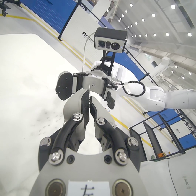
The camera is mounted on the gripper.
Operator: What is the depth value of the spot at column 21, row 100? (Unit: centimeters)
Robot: 23.6 centimeters.
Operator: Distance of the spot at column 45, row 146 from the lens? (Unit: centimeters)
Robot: 6.2 centimeters.
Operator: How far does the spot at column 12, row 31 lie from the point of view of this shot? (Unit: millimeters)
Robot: 1321 millimeters.
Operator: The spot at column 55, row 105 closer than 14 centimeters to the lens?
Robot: No.
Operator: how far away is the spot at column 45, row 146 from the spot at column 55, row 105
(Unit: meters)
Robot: 0.281 meters.
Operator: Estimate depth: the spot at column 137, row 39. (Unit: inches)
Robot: 252.5 inches.
